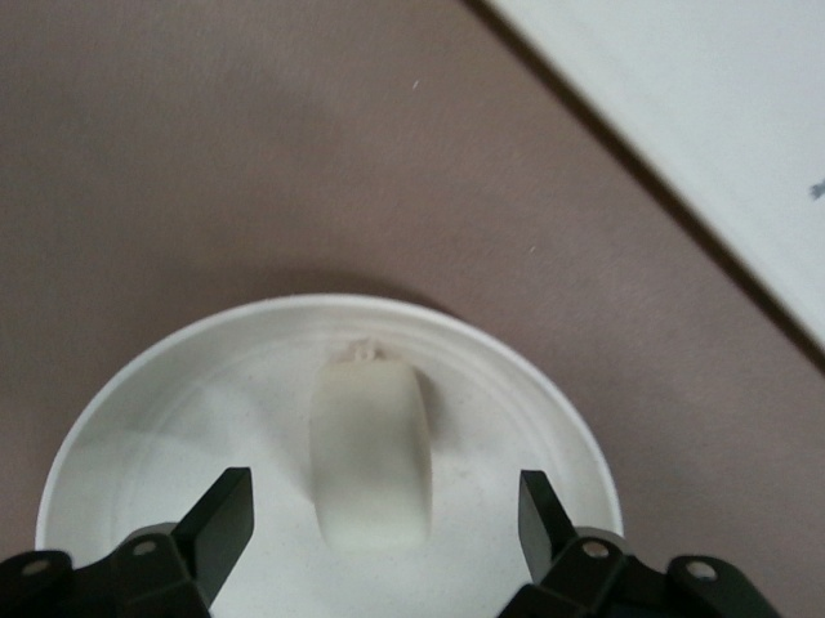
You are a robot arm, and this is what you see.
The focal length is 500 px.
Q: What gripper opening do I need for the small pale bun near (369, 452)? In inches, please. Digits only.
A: 1.6
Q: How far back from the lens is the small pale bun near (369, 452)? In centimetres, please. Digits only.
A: 16.4
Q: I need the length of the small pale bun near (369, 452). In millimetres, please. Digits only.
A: 73
